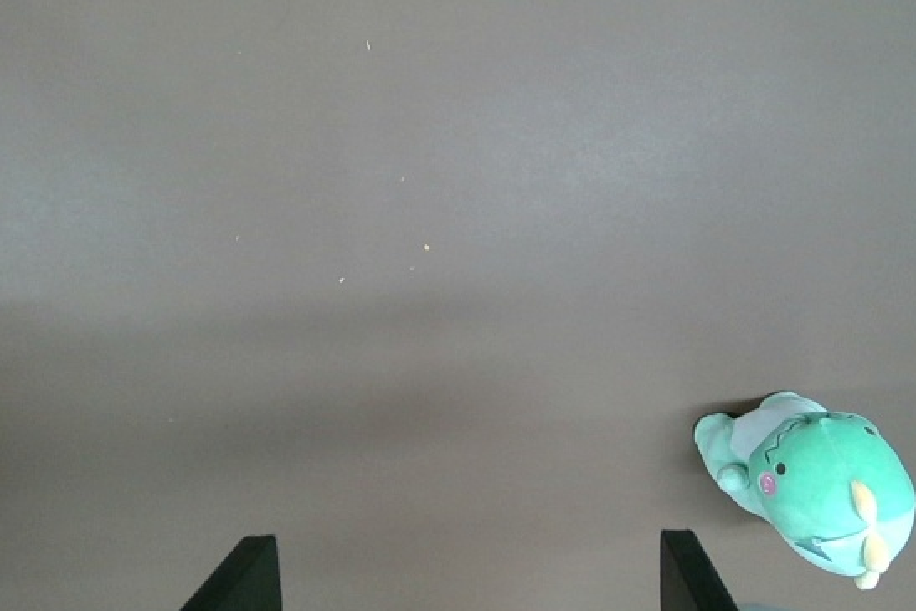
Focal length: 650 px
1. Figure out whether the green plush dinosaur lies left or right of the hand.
Right
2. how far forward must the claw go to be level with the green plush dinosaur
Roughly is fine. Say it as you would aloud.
Twenty-six centimetres
